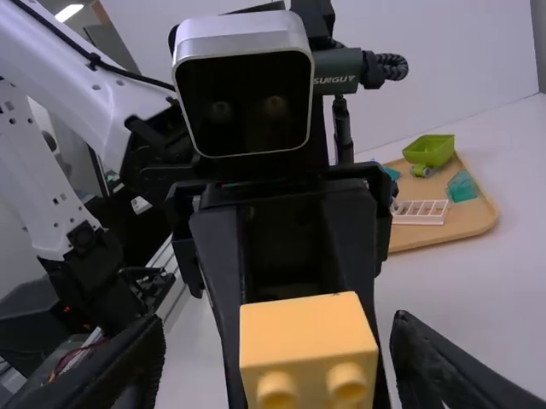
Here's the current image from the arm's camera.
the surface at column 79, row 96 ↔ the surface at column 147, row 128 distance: 2 inches
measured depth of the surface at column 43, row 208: 14 inches
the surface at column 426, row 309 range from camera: 14 inches
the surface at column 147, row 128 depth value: 9 inches
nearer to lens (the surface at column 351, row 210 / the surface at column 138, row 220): the surface at column 351, row 210
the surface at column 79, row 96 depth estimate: 10 inches
